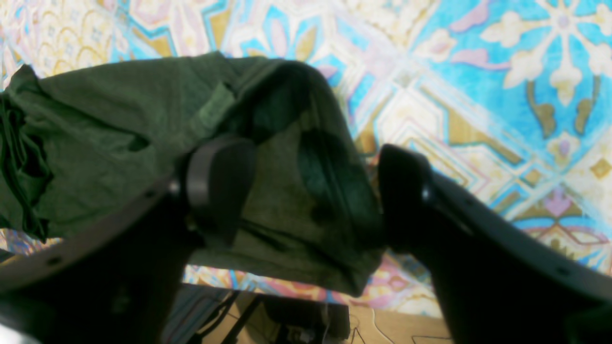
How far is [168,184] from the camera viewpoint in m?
0.079

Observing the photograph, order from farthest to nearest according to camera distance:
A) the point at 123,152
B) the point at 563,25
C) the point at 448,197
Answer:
the point at 123,152
the point at 563,25
the point at 448,197

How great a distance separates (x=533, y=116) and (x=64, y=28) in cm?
31.2

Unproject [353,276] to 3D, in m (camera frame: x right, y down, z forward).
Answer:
(0.026, 0.057, 0.144)

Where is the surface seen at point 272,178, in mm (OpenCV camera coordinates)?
(-18, 3, 147)

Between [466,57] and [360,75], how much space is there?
0.156 ft

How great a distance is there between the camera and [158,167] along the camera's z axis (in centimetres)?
17.0

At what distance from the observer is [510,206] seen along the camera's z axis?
13.0 cm

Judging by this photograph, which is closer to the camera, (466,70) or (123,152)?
(466,70)

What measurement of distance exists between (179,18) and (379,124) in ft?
0.451

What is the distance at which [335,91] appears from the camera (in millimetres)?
138

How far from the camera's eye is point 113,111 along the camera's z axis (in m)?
0.174

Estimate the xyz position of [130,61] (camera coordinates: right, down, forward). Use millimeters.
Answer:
(-116, -73, 172)

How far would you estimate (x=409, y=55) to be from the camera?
0.124 m

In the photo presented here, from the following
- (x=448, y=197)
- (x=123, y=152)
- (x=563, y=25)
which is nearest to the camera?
(x=448, y=197)

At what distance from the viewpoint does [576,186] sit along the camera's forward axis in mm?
119

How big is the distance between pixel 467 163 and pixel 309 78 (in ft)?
0.297

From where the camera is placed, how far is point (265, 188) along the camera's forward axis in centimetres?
15.0

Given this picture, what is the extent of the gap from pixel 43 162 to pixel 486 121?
1.037ft

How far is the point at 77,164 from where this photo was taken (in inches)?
8.01

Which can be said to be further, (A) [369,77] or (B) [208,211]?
(A) [369,77]

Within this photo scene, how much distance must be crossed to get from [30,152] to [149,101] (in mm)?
146

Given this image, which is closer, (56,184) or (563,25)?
(563,25)
